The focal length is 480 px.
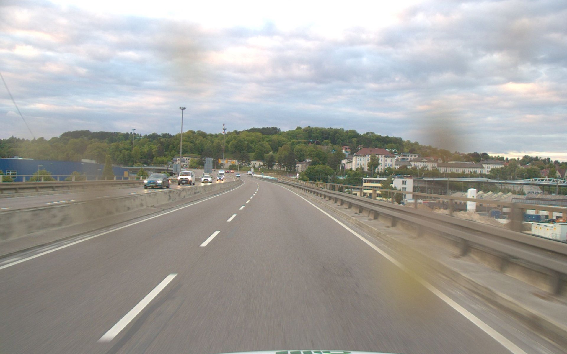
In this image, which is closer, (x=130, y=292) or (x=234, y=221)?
(x=130, y=292)

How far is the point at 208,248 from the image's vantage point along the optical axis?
9.99m

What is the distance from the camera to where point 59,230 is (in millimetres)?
12030

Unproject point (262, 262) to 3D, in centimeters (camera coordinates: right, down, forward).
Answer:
(-46, 150, 845)

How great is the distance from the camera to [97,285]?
6664 millimetres

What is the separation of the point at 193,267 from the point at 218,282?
1.22 metres

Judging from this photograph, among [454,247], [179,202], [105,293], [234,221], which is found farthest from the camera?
[179,202]

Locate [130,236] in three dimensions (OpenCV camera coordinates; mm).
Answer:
(-3883, 1472, 11739)

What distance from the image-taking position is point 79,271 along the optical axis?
7.47 meters

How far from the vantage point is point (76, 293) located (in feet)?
20.2

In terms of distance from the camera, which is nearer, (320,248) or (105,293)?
(105,293)

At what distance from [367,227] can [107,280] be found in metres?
8.39

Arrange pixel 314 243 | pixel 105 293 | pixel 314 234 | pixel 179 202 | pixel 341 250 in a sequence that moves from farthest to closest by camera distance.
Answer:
pixel 179 202
pixel 314 234
pixel 314 243
pixel 341 250
pixel 105 293

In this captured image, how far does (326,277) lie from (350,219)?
9.85 meters

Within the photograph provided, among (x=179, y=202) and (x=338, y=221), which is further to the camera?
(x=179, y=202)

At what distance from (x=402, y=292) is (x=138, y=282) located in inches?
146

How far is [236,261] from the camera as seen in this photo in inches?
336

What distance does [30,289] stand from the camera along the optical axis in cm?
631

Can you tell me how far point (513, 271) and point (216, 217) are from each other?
12.5 meters

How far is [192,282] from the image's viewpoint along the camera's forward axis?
6791mm

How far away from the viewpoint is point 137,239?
1115 cm

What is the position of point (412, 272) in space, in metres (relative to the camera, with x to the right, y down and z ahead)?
(2.02, 1.52, 7.70)

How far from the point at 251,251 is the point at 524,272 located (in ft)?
16.8
